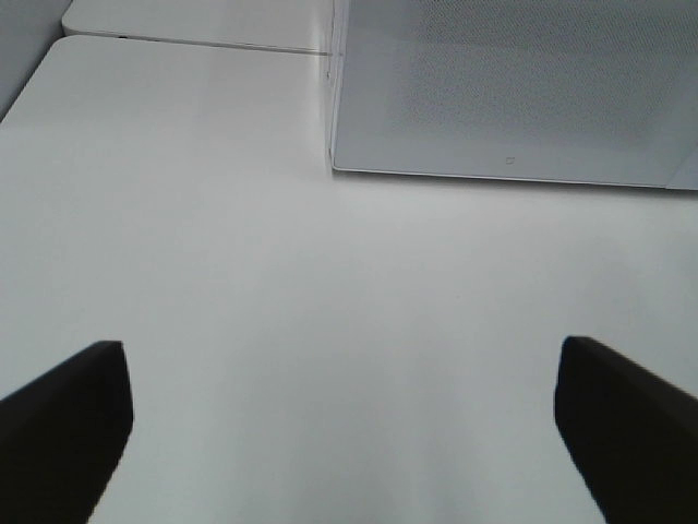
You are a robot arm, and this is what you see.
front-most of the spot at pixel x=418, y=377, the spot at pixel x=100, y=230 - the spot at pixel x=418, y=377
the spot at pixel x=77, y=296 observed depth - 41 centimeters
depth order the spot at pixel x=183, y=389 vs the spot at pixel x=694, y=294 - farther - the spot at pixel x=694, y=294
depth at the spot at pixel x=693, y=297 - 46 centimeters
